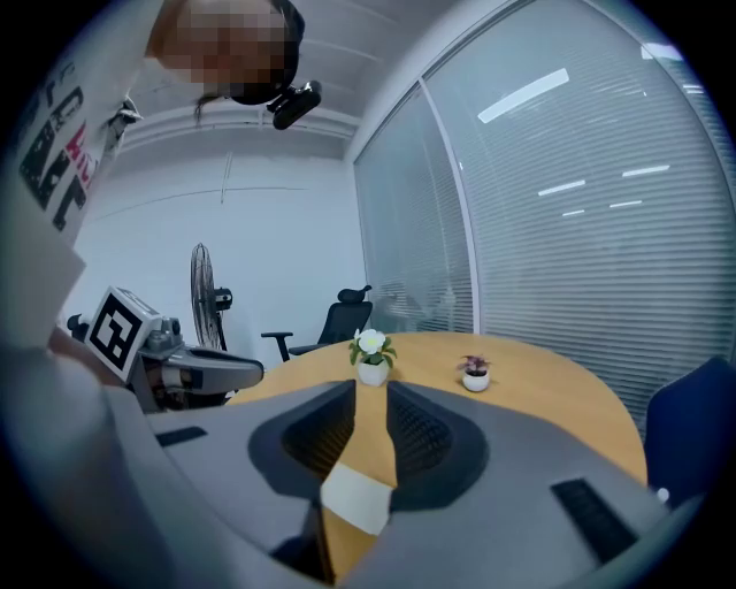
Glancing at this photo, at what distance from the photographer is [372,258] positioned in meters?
1.603

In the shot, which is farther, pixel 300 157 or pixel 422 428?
pixel 300 157

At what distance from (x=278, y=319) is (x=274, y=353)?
13.67 inches

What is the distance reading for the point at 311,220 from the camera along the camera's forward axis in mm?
1700

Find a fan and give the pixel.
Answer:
(205,292)

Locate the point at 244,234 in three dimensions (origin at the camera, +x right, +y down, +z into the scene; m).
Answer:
(-1.229, -0.594, 1.431)

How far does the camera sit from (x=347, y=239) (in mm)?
1847

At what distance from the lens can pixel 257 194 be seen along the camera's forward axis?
1472 mm

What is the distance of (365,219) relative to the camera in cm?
163.1

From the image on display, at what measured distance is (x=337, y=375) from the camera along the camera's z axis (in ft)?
1.680

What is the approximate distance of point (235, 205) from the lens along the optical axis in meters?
1.381

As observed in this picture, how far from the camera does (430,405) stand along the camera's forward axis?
73 millimetres

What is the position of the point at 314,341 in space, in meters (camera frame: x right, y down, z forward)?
(-0.560, 0.471, 1.678)

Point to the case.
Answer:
(357,502)

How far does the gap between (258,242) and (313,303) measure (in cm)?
82.2

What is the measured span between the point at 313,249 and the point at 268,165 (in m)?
1.147

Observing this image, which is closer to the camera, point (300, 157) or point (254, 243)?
point (254, 243)

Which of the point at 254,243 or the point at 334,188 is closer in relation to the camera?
the point at 254,243

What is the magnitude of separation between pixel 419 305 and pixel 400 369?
2.238 ft
